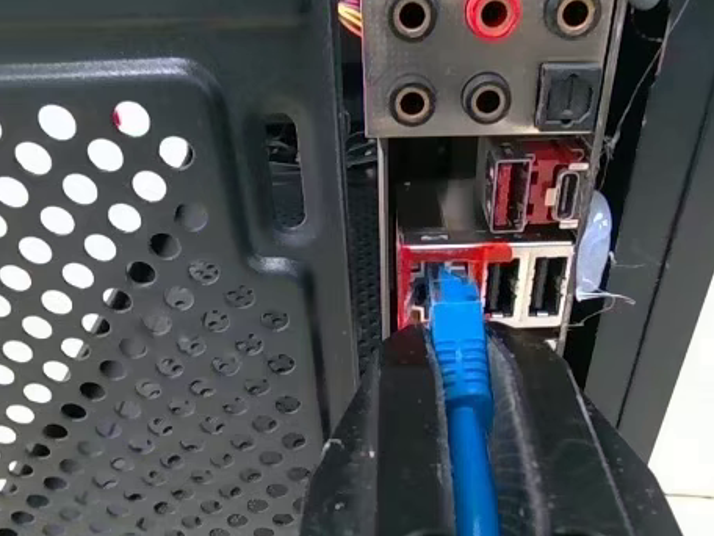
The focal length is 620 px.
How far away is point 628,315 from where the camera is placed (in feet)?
0.410

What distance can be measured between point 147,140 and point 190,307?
1.28 inches

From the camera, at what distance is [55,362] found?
0.123 m

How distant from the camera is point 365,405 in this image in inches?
2.89

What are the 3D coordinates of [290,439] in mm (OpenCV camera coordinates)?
(-15, 38, 137)

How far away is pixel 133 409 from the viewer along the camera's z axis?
0.427 feet

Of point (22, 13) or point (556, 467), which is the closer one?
point (556, 467)

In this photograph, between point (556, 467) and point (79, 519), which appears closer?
point (556, 467)

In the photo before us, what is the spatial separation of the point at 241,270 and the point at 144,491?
0.066 meters

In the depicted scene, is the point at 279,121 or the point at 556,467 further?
the point at 279,121

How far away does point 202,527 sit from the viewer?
15.0 cm

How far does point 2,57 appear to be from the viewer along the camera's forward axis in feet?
0.305

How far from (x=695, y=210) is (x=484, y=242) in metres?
0.041

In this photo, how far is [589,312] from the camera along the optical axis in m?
0.126

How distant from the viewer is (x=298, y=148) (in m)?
0.104

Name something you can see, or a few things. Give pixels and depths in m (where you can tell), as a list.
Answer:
- round audio jacks (490,14): 0.097 m
- small squarish port (420,290)
- thin bright-blue ethernet cable (472,508)

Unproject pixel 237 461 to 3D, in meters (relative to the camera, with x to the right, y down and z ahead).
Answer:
(-0.027, 0.043, 0.139)

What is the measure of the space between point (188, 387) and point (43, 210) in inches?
1.74
